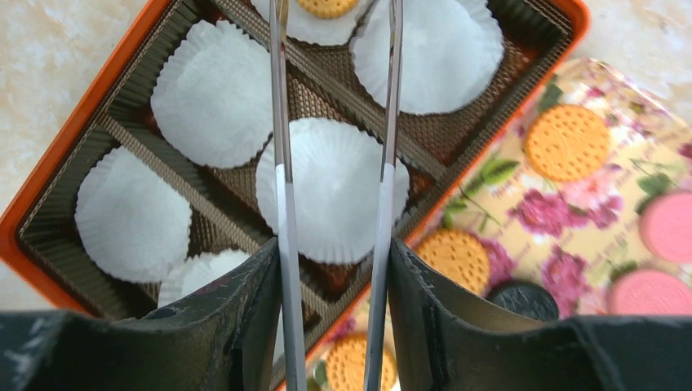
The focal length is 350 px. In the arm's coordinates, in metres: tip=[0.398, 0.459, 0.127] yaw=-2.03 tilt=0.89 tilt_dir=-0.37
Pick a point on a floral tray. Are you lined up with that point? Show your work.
Floral tray: at (556, 230)
Where the gripper would land, going straight down: (354, 230)
Gap right in the picture ≈ 0.132 m
Gap up in the picture ≈ 0.002 m
Picture right, in the arm's axes = (cos(yaw), sin(yaw)) = (cos(-2.03), sin(-2.03)) = (-0.443, -0.896)
Picture up, in the arm's axes = (-sin(yaw), cos(yaw)) = (0.896, -0.443)
Move = gap right × picture right + gap up × picture up = 0.132 × (-0.443, -0.896) + 0.002 × (0.896, -0.443) = (-0.057, -0.119) m
Target = tip + move = (0.398, 0.459) + (-0.057, -0.119) = (0.341, 0.340) m
Length of the move = √((-0.057)² + (-0.119)²) = 0.132 m
Lined up (within 0.02 m)? 0.132 ≥ 0.02, so no
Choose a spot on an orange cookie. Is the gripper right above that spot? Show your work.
Orange cookie: at (568, 138)
Where the gripper would land, going straight down: (354, 230)
Gap right in the picture ≈ 0.134 m
Gap up in the picture ≈ 0.059 m
Picture right, in the arm's axes = (cos(yaw), sin(yaw)) = (cos(-2.03), sin(-2.03)) = (-0.443, -0.896)
Picture up, in the arm's axes = (-sin(yaw), cos(yaw)) = (0.896, -0.443)
Move = gap right × picture right + gap up × picture up = 0.134 × (-0.443, -0.896) + 0.059 × (0.896, -0.443) = (-0.006, -0.146) m
Target = tip + move = (0.398, 0.459) + (-0.006, -0.146) = (0.392, 0.313) m
Length of the move = √((-0.006)² + (-0.146)²) = 0.146 m
Lined up (within 0.02 m)? 0.146 ≥ 0.02, so no
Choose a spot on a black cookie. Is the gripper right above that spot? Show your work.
Black cookie: at (520, 296)
Where the gripper would land, going straight down: (354, 230)
Gap right in the picture ≈ 0.106 m
Gap up in the picture ≈ -0.040 m
Picture right, in the arm's axes = (cos(yaw), sin(yaw)) = (cos(-2.03), sin(-2.03)) = (-0.443, -0.896)
Picture up, in the arm's axes = (-sin(yaw), cos(yaw)) = (0.896, -0.443)
Move = gap right × picture right + gap up × picture up = 0.106 × (-0.443, -0.896) + (-0.040) × (0.896, -0.443) = (-0.083, -0.077) m
Target = tip + move = (0.398, 0.459) + (-0.083, -0.077) = (0.315, 0.382) m
Length of the move = √((-0.083)² + (-0.077)²) = 0.113 m
Lined up (within 0.02 m)? 0.113 ≥ 0.02, so no
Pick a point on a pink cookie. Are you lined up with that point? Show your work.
Pink cookie: at (667, 217)
Where the gripper would land, going straight down: (354, 230)
Gap right in the picture ≈ 0.195 m
Gap up in the picture ≈ 0.011 m
Picture right, in the arm's axes = (cos(yaw), sin(yaw)) = (cos(-2.03), sin(-2.03)) = (-0.443, -0.896)
Picture up, in the arm's axes = (-sin(yaw), cos(yaw)) = (0.896, -0.443)
Move = gap right × picture right + gap up × picture up = 0.195 × (-0.443, -0.896) + 0.011 × (0.896, -0.443) = (-0.077, -0.180) m
Target = tip + move = (0.398, 0.459) + (-0.077, -0.180) = (0.321, 0.279) m
Length of the move = √((-0.077)² + (-0.180)²) = 0.196 m
Lined up (within 0.02 m)? 0.196 ≥ 0.02, so no
